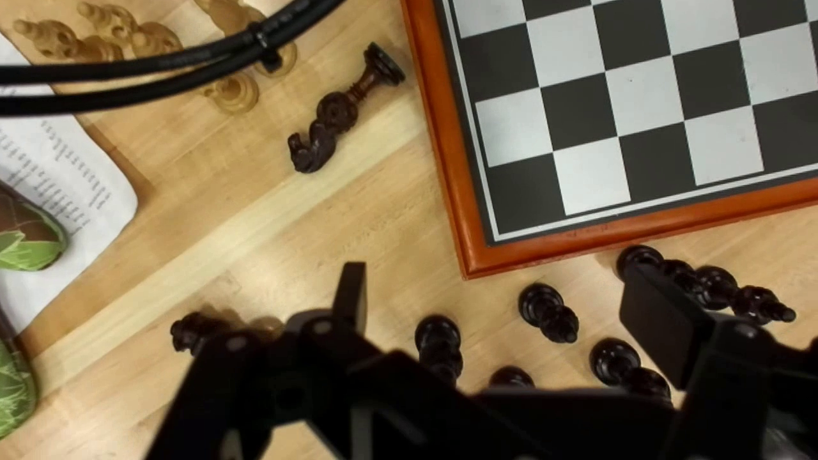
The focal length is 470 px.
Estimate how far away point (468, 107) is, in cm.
28.5
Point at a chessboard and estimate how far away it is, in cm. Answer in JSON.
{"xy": [623, 109], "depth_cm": 28.1}
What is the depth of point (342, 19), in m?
0.30
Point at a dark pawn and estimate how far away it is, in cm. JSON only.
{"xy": [430, 353], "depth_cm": 26.4}
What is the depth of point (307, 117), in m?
0.31
